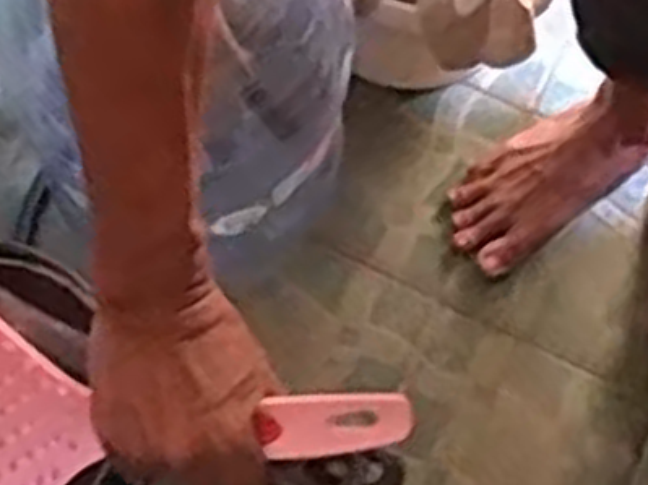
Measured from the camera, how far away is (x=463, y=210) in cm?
99.5

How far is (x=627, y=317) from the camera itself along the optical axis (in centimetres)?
98.8

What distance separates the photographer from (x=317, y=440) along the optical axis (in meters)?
0.57

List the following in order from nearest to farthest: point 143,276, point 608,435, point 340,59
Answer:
point 143,276, point 340,59, point 608,435

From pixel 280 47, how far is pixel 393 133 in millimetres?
334

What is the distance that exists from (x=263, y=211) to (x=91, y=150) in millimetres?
366

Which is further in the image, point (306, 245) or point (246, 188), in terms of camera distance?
point (306, 245)

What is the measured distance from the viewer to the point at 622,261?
100.2 centimetres

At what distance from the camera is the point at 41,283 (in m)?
0.69

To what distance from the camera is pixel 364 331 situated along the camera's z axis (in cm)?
97.4

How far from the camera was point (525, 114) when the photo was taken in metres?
1.04

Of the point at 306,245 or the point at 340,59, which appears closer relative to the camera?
the point at 340,59

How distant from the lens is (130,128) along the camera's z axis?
1.535ft

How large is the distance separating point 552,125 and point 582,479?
288mm

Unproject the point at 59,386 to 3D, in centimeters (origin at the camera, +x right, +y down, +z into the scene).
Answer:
(-13.3, 7.3, 59.5)

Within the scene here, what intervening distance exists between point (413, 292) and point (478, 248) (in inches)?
2.54

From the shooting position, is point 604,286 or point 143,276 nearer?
point 143,276

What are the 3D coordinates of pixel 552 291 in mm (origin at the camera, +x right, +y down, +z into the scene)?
(188, 39, 995)

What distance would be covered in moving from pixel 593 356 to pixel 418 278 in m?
0.15

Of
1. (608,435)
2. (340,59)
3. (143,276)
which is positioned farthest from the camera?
(608,435)

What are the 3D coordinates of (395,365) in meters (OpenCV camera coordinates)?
(0.057, 0.099, 0.969)

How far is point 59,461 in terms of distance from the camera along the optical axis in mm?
608

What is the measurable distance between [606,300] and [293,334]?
0.26 metres
